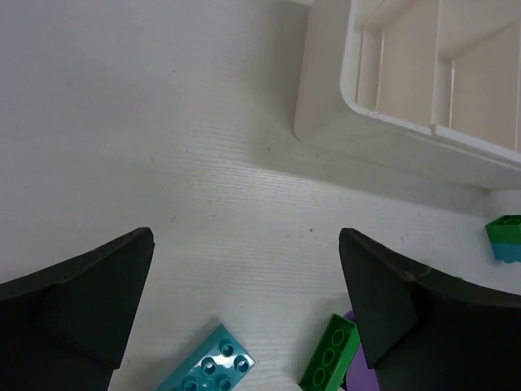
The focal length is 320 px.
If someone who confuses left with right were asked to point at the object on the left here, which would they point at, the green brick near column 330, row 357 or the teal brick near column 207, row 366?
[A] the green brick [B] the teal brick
[A]

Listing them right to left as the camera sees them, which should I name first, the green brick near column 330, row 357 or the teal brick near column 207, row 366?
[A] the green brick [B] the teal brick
[A]

